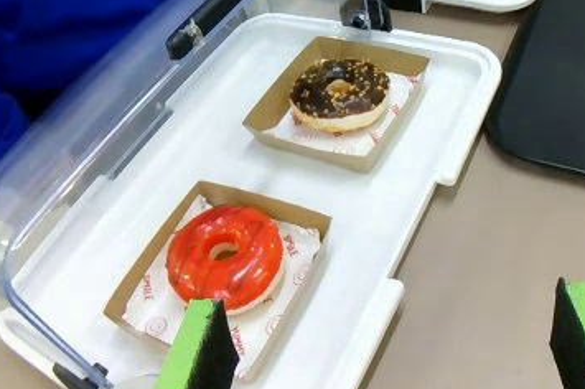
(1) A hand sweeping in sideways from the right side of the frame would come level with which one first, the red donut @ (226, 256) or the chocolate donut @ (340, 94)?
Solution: the chocolate donut
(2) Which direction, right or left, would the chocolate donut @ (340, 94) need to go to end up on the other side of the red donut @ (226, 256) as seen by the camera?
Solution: left
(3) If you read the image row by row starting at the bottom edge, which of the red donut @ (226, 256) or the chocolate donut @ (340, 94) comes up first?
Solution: the red donut
